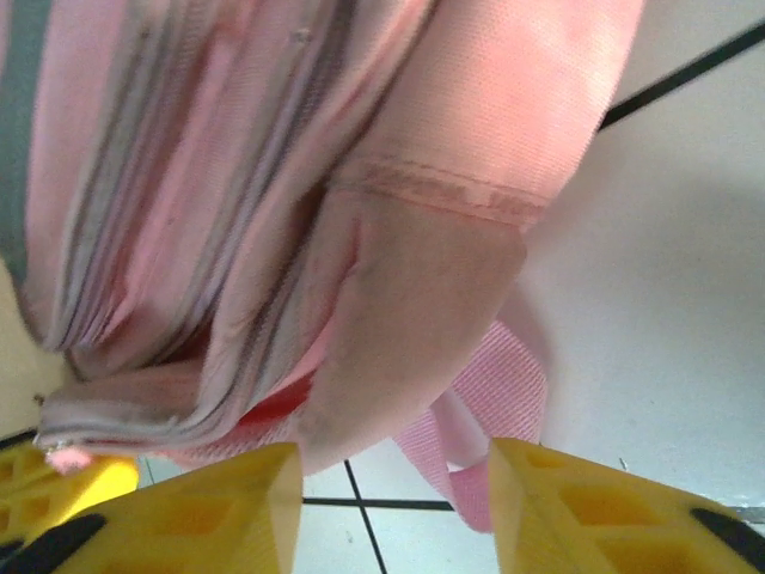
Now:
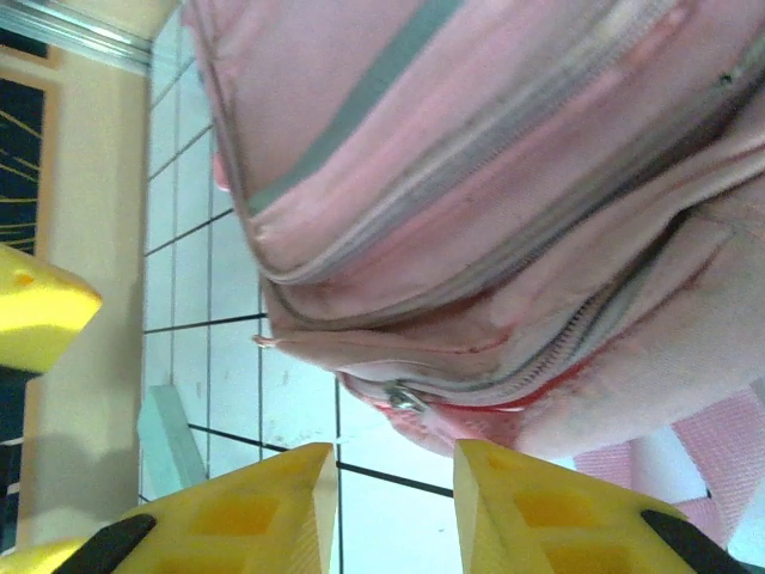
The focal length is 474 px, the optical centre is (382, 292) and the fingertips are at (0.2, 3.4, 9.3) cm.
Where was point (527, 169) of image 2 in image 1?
[197, 175]
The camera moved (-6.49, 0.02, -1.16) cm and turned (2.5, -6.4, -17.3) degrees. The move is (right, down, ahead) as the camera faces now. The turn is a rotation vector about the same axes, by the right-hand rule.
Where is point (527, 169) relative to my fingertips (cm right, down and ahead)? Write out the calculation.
Same point in image 1: (197, 175)
Lens distortion: small
With the camera's turn undone = (197, 175) rotated by (-2.5, 6.4, 17.3) degrees = (294, 160)
Shift in x = 294 - 527 = -233 px
Pixels from centre = 294 - 382 = -88 px
Depth = (focal length * move right - pixels from centre * move ahead) / shift = (474 * (-6.49) - (-88) * (-1.16)) / (-233) = (-3076.26 - 102.08) / (-233) = -3178.34 / (-233) = 13.6 cm
Right of the camera = (x - centre x) * depth / focal length = (527 - 382) * 13.6 / 474 = 4.2 cm
Down from the camera = (y - centre y) * depth / focal length = (169 - 292) * 13.6 / 474 = -3.5 cm
From the fingertips = (right, down, depth) - fingertips = (4.2, -3.5, 13.6) - (0.2, 3.4, 9.3) = (4.0, -6.9, 4.3) cm
Between the fingers? no
